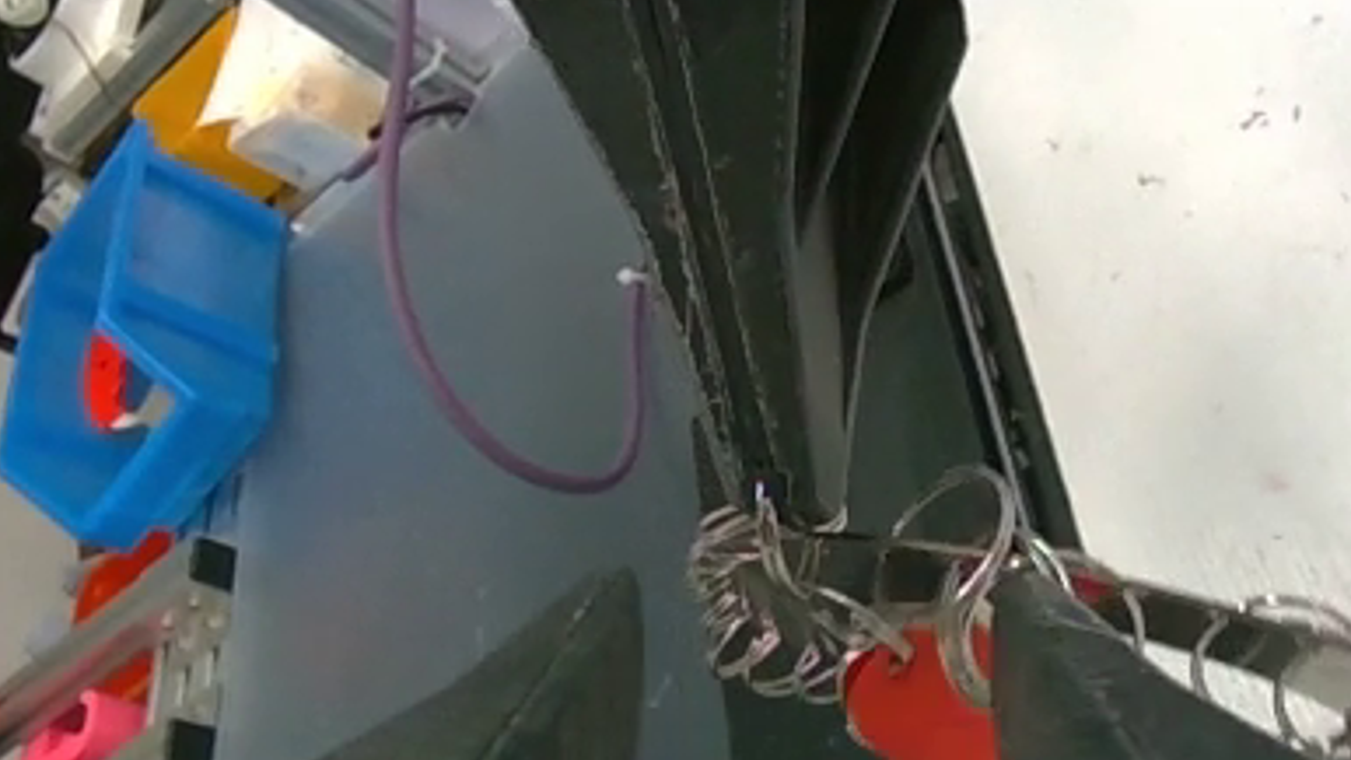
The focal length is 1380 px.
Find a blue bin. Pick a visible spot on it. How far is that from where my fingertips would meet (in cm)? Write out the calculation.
Where the fingertips would meet: at (812, 596), depth ≈ 14.9 cm
Blue bin: at (159, 267), depth ≈ 85.5 cm
Ahead = object depth − fingertip depth = 85.5 − 14.9 = 70.6 cm
Right of the fingertips ≈ -42.1 cm
Down from the fingertips ≈ -11.5 cm
Straight-line distance = √(ahead² + right² + down²) = √(70.6² + (-42.1)² + (-11.5)²) = 83.0 cm
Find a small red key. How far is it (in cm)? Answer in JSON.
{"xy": [911, 723], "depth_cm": 18.2}
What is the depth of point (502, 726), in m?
0.097
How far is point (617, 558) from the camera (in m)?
0.608
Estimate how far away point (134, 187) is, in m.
0.884
